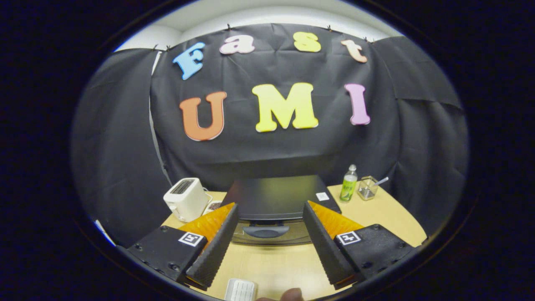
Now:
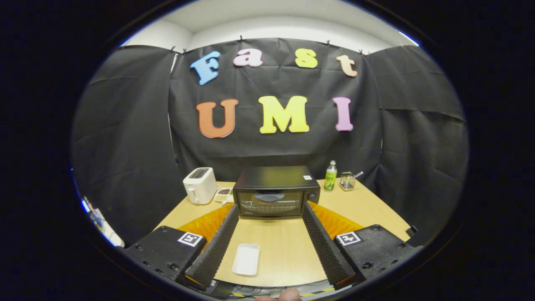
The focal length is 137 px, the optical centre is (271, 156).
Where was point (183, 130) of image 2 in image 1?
[167, 134]
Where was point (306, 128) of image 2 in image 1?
[315, 123]
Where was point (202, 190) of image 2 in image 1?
[186, 207]
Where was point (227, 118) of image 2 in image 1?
[214, 115]
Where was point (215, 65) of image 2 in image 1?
[200, 56]
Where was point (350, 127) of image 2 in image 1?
[367, 120]
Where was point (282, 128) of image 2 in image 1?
[284, 124]
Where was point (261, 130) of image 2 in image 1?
[258, 128]
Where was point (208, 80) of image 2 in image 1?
[191, 73]
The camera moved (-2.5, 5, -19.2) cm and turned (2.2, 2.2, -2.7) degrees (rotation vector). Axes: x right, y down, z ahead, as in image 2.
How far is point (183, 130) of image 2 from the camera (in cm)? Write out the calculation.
In image 1: (167, 134)
Lens distortion: too large to triangulate
Estimated depth ≈ 84.8 cm
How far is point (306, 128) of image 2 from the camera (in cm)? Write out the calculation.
In image 1: (315, 123)
Lens distortion: too large to triangulate
Estimated depth ≈ 93.3 cm
